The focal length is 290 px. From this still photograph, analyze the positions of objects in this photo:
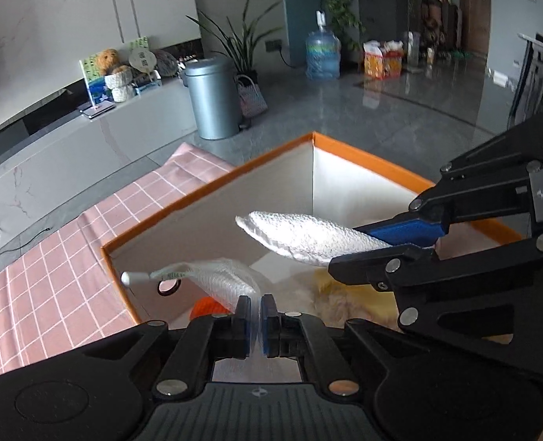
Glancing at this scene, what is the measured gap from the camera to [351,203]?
0.284 meters

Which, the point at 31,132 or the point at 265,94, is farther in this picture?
the point at 265,94

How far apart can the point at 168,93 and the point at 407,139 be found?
1246 mm

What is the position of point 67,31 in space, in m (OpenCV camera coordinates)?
(-1.008, -0.973, 0.967)

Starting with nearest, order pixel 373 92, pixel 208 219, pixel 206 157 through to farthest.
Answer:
pixel 208 219, pixel 206 157, pixel 373 92

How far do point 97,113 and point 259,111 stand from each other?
35.91 inches

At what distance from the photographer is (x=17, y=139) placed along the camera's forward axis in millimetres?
1043

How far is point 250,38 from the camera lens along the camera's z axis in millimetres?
1558

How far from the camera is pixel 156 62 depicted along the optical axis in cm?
134.9

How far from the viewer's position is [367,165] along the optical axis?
0.247m

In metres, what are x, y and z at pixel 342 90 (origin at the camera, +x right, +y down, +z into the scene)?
(0.521, -0.943, 1.943)

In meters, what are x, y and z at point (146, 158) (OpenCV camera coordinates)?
(-0.642, -0.323, 1.392)

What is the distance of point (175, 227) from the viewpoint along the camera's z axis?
8.38 inches

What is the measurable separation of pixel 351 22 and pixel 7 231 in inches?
109.34

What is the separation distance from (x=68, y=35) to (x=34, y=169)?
70.6 cm

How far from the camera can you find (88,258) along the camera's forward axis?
311mm

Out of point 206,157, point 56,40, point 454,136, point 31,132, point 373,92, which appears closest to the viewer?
point 206,157

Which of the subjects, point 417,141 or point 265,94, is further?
point 265,94

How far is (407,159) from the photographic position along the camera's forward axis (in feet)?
3.984

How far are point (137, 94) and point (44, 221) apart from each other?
0.791 metres

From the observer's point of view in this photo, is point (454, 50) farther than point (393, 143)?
Yes

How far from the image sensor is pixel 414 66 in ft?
8.653

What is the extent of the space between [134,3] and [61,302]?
163.2 cm
